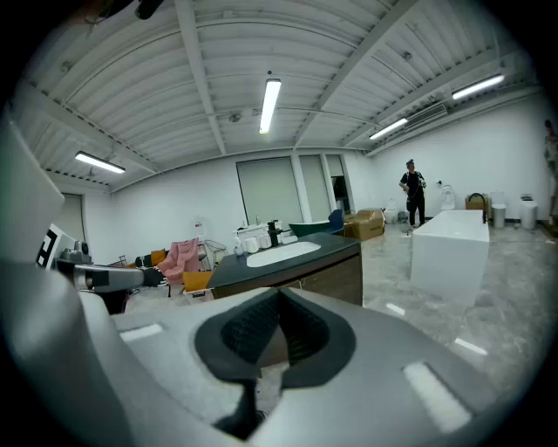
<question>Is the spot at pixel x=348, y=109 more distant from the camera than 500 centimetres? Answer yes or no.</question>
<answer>No</answer>
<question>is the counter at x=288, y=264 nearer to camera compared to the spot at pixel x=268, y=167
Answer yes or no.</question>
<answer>Yes</answer>
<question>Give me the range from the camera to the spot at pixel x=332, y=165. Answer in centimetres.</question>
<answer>It's 413.6 centimetres away.</answer>
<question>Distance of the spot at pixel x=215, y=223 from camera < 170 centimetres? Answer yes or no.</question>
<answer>No</answer>
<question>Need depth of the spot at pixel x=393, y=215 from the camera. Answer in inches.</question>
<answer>I'd say 137.0 inches.</answer>
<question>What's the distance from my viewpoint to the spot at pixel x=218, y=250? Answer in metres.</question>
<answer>About 2.885 metres from the camera.</answer>
